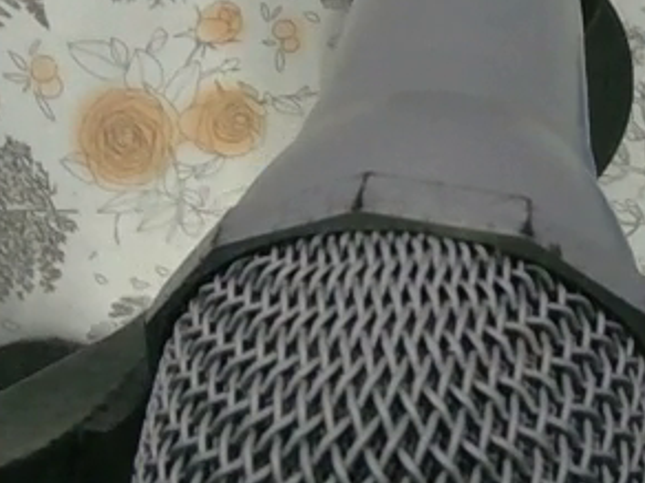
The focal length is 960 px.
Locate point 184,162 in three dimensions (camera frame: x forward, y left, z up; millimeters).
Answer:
(379, 53, 32)

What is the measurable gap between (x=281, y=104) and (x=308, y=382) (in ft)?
1.01

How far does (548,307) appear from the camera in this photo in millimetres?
75

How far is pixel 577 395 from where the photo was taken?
0.07 metres

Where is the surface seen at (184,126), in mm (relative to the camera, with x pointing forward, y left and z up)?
(378, 53, 45)

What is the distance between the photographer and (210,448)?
0.07 meters

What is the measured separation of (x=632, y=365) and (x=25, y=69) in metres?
0.35

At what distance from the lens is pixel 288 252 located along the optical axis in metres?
0.08

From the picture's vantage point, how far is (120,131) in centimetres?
38.2

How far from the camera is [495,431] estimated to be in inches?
2.68

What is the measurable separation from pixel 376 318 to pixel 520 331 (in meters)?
0.01

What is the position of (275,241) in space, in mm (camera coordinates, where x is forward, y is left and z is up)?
(82, 4, 0)

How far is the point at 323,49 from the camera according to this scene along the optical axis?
369mm

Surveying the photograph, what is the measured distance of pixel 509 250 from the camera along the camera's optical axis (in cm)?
7.8

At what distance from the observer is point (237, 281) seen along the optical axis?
0.08 m

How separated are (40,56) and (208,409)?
0.34 m
